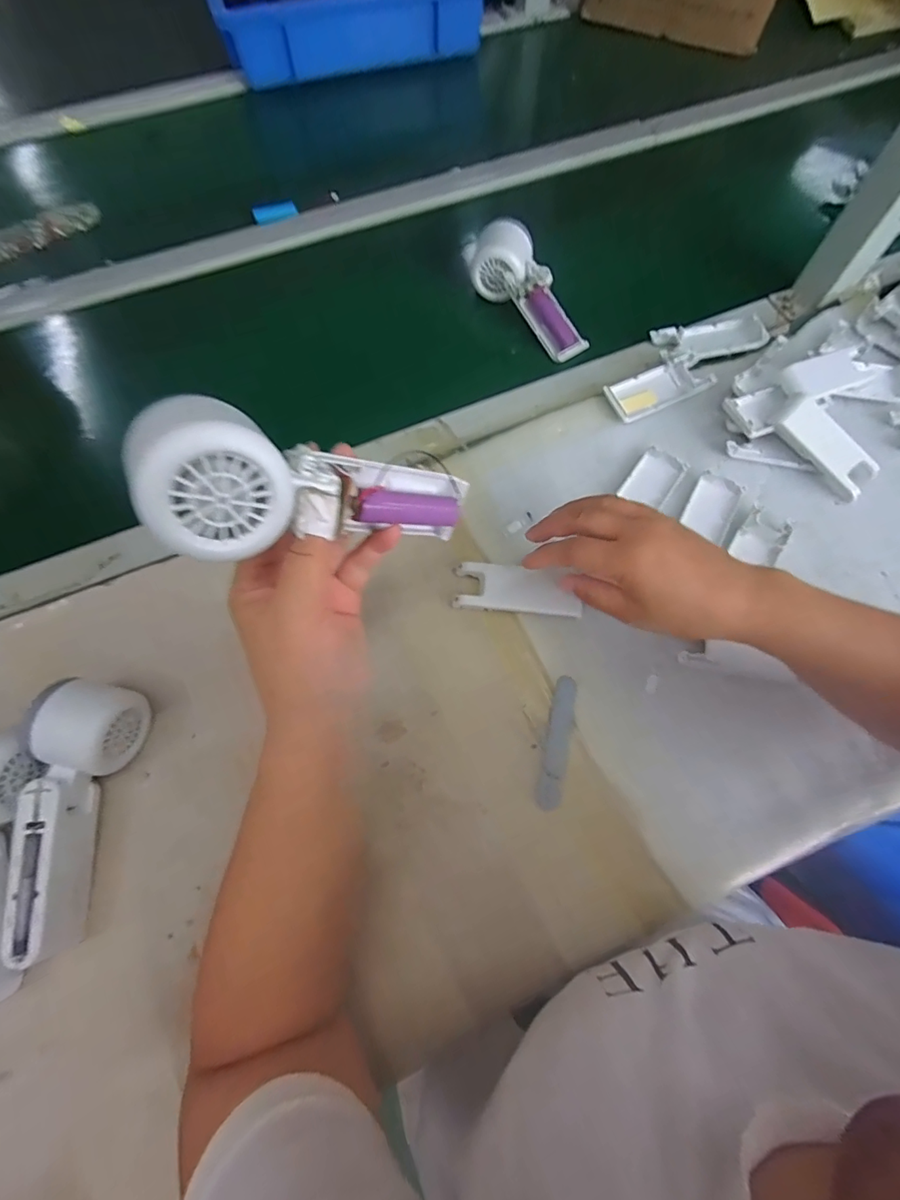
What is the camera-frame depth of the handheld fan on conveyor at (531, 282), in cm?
51.7
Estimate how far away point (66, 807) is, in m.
0.302
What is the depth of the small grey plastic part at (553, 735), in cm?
36.8
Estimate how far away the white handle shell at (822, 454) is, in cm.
43.5
